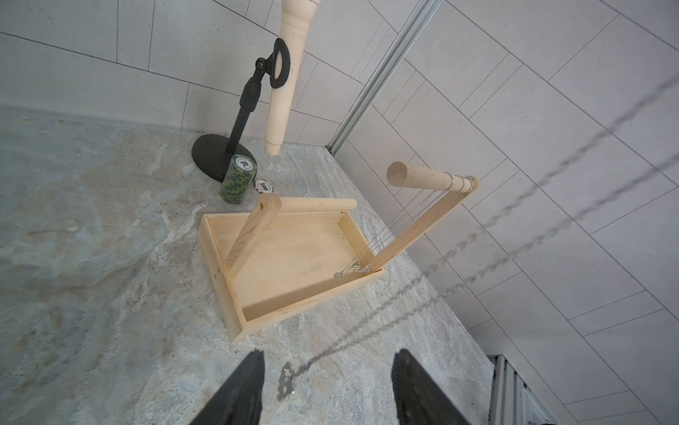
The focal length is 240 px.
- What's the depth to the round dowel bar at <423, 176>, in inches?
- It's about 7.8 inches away.
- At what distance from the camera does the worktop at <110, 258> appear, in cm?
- It's 25.1 centimeters away.
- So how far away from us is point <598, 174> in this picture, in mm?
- About 459 millimeters from the camera.
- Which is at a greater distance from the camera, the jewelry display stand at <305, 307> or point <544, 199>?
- It's point <544, 199>.
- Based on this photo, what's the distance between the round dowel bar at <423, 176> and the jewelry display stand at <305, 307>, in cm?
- It's about 22.6 centimeters.
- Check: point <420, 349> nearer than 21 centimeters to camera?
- no
